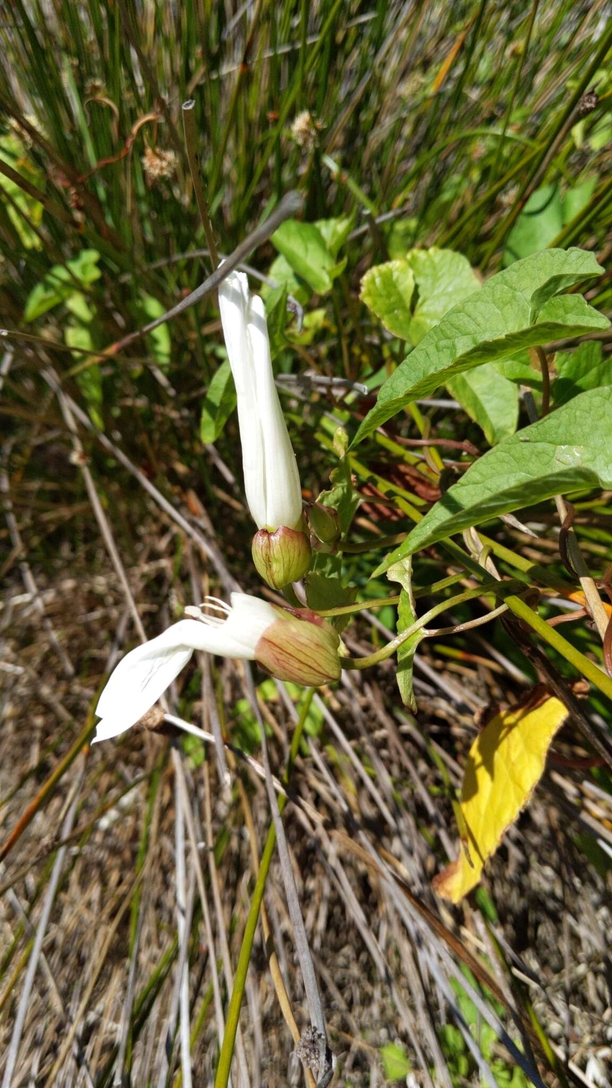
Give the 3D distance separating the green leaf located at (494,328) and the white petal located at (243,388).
~0.048 meters
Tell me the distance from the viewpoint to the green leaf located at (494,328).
~0.139 meters
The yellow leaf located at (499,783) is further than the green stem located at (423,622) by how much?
~0.047 meters
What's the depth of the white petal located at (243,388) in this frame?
~0.147 meters
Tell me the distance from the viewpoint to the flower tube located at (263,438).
~0.151 meters
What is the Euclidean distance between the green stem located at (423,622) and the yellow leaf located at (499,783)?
~0.070 meters
